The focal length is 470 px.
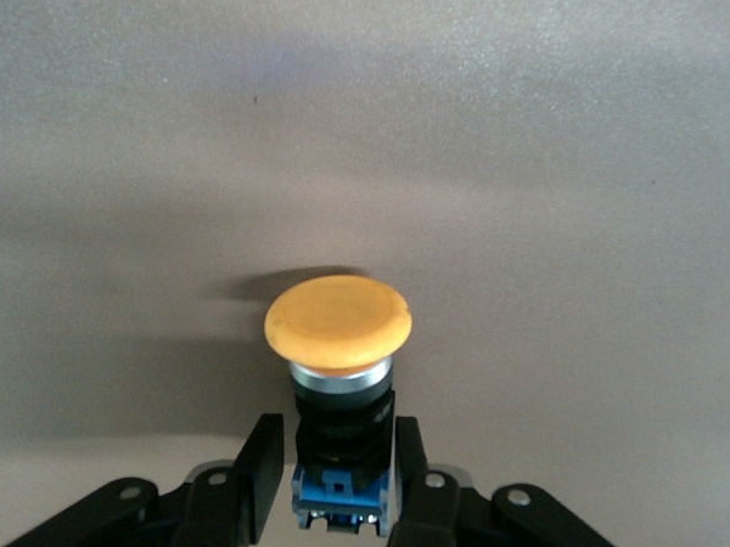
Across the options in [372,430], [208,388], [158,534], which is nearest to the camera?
[158,534]

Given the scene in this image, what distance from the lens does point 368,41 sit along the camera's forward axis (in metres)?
0.121

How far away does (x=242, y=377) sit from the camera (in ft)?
0.525

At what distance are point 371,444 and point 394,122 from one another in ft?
0.299

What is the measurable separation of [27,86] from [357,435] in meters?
0.123

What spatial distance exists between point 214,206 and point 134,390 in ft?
0.235

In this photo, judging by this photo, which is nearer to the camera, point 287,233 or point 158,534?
point 158,534

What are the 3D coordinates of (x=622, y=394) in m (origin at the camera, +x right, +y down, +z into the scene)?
(0.103, 0.048, 0.186)

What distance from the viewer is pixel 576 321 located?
16.8 cm

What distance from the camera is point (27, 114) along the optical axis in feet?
0.389

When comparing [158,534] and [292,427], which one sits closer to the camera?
[158,534]

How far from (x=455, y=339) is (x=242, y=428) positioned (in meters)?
0.083

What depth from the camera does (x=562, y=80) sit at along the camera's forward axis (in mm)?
131

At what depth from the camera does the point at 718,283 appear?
0.169m

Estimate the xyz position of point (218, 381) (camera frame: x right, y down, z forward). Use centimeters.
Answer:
(-5.0, 3.7, 15.9)

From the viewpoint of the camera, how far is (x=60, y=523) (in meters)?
0.097

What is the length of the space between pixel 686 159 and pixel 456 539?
0.132 m

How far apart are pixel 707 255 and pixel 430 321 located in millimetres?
100

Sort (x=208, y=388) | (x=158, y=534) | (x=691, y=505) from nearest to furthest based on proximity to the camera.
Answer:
(x=158, y=534), (x=208, y=388), (x=691, y=505)

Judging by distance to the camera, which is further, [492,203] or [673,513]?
[673,513]

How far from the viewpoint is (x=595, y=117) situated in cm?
13.7

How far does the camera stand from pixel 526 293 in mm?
160

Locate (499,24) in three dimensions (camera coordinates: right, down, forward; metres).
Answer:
(0.035, -0.065, 0.123)
